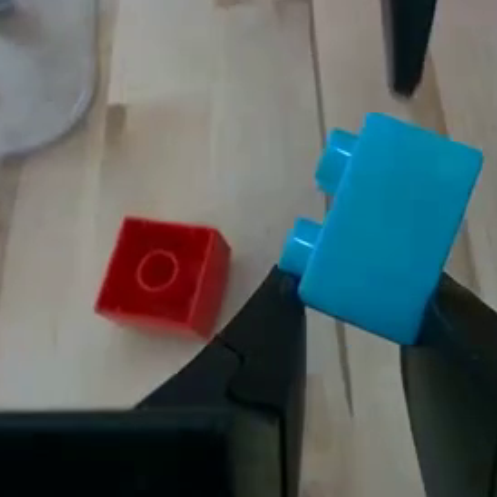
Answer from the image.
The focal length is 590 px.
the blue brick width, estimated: 2 centimeters
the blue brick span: 3 centimeters
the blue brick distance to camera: 8 centimeters
